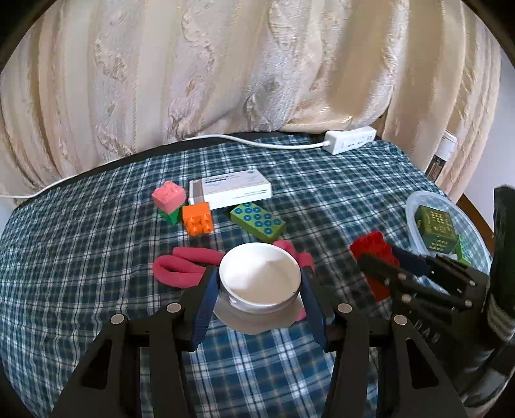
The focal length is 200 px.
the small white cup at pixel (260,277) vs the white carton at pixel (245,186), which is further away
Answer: the white carton
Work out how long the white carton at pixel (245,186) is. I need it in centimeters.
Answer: 9.8 centimeters
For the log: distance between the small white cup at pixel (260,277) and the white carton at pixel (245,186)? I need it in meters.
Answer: 0.141 meters
